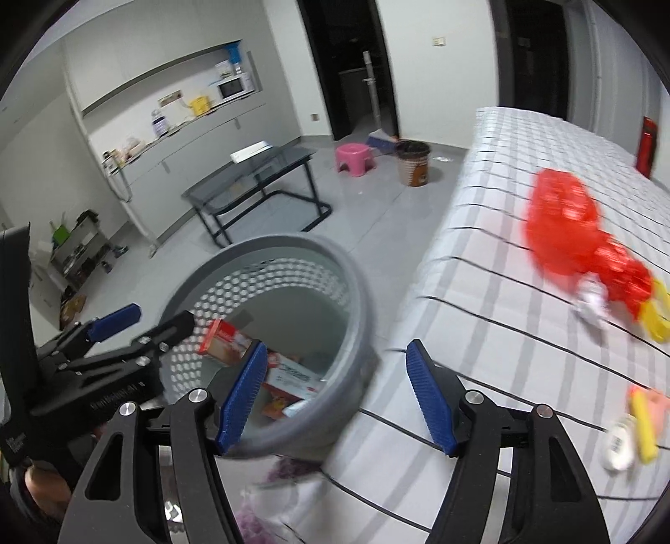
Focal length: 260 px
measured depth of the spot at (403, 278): 3.8 ft.
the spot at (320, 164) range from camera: 7.2 ft.
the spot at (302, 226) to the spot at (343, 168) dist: 2.6 ft.
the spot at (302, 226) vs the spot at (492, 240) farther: The spot at (302, 226).
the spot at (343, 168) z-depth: 6.5 ft.
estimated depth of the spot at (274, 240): 1.1 ft.
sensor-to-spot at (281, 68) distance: 6.7 ft.
